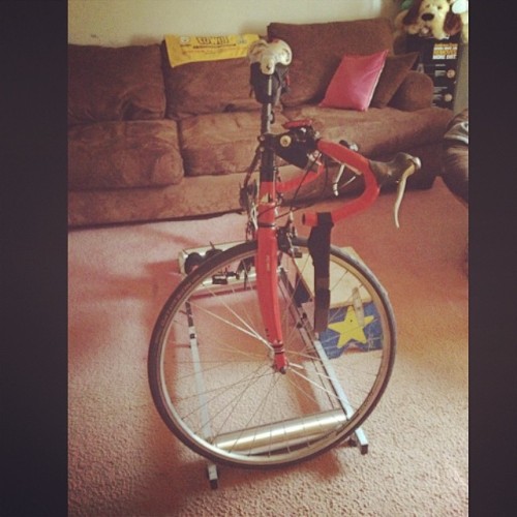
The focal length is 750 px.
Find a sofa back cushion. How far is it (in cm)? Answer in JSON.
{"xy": [326, 52], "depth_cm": 375.3}
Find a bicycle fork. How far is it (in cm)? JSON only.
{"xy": [270, 275], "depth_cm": 225.5}
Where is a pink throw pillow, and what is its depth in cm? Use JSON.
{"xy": [355, 82], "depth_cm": 360.9}
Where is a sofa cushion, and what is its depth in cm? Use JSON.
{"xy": [376, 126], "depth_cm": 344.5}
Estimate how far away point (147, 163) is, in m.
3.272
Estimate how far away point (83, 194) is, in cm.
333.3
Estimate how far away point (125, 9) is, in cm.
379.8
